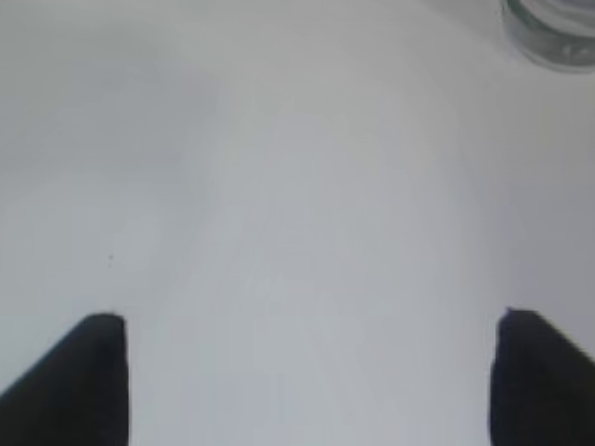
How far from the camera would you say the surface at (525,115) is (cm)? No need to be exact. Answer in a sentence.
It's 35 cm away.
Looking at this photo, what's the depth of the surface at (312,40) (cm)? No need to be exact. Answer in a sentence.
It's 38 cm away.
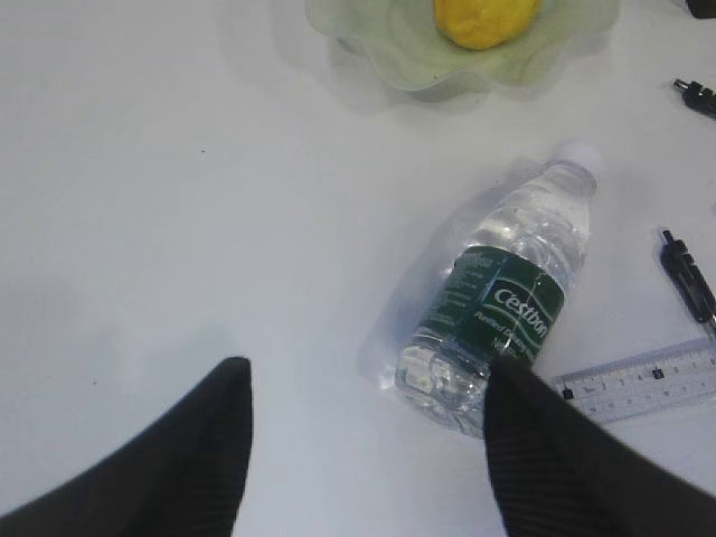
How far from the camera would you say the surface at (584,444) is (cm)? No need to be exact. Answer in a sentence.
It's 8 cm away.
Looking at this photo, what's the depth of the surface at (477,48) (cm)? No need to be exact. Answer in a sentence.
It's 39 cm away.
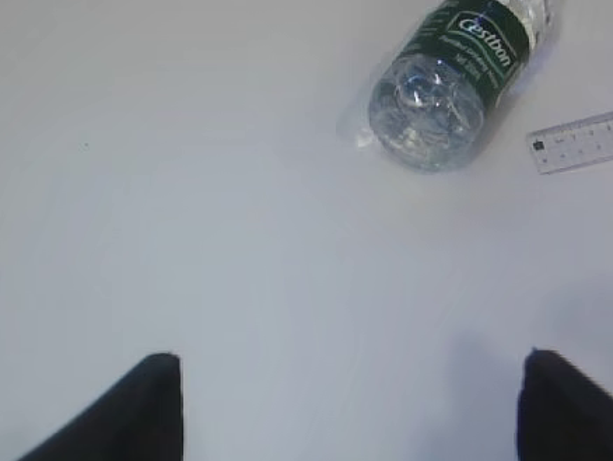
How far from the camera would you say the surface at (214,393) is (cm)? No need to be exact. Answer in a sentence.
It's 34 cm away.
Looking at this photo, what's the depth of the surface at (517,212) (cm)? No need to be exact. Answer in a sentence.
It's 37 cm away.
